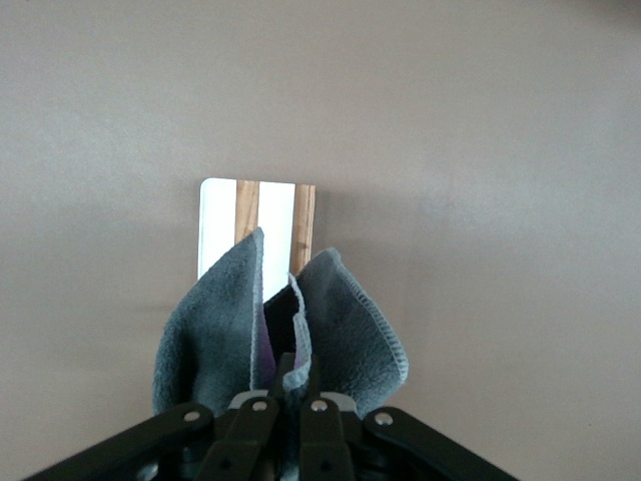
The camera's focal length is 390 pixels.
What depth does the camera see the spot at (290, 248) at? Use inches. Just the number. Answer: 11.4
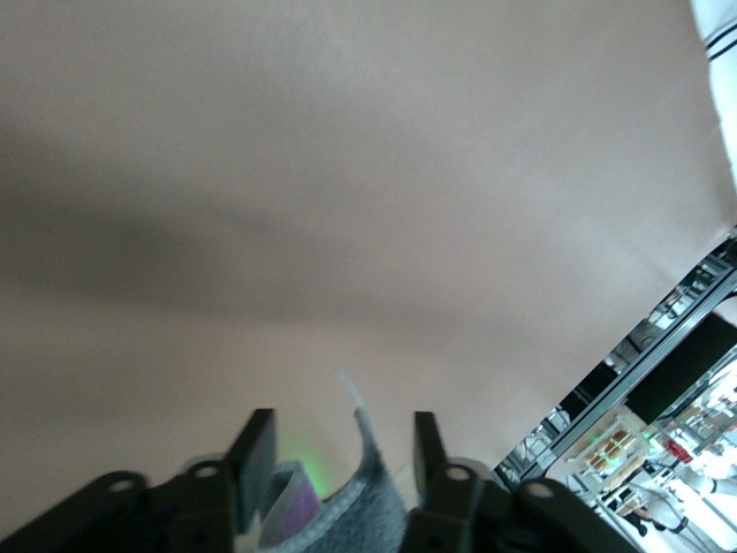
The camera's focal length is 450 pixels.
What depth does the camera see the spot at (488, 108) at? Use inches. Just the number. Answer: 18.5
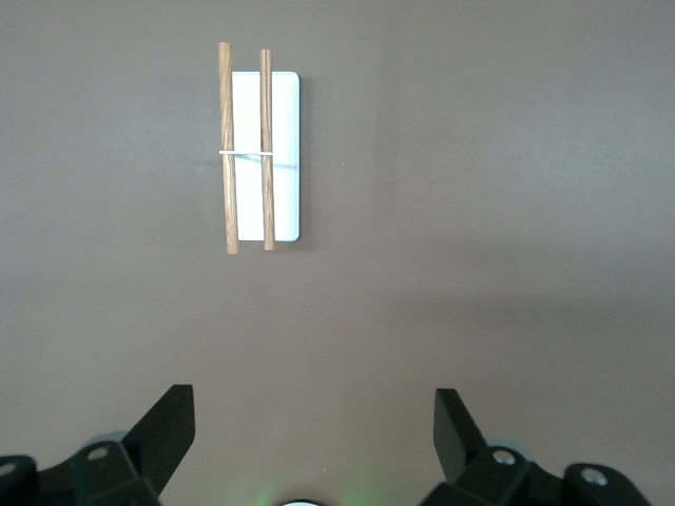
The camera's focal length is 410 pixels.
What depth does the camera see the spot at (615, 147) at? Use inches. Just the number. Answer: 22.8
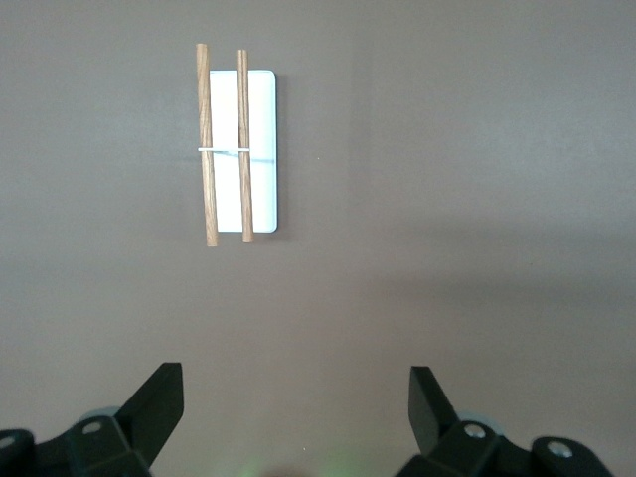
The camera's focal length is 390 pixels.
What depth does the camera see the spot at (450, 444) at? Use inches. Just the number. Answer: 3.9
